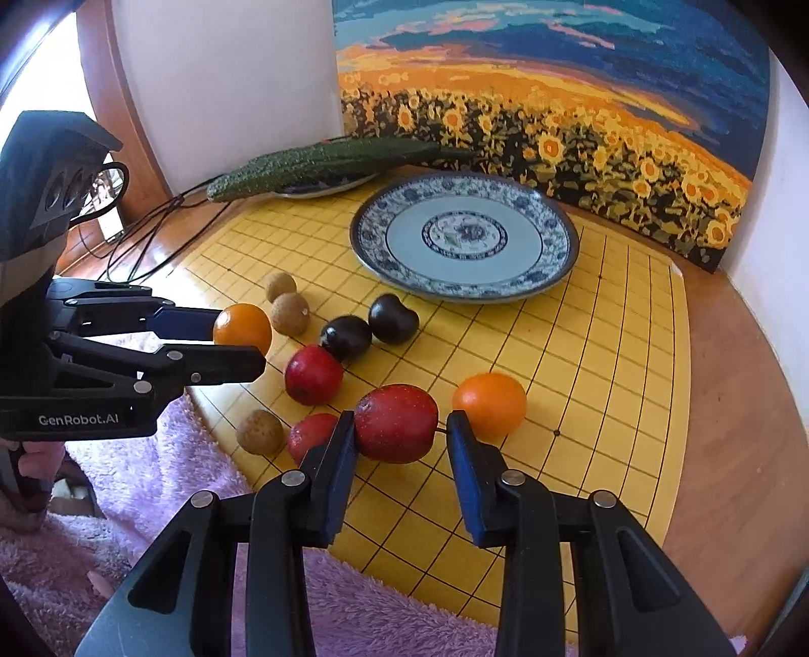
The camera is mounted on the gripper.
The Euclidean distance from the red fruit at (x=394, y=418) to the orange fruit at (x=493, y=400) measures 5cm.
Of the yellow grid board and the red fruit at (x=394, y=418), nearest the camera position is the red fruit.
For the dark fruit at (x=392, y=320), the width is 3cm.
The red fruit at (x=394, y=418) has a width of 3cm.
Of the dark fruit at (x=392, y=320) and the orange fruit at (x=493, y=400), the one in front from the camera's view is the orange fruit.
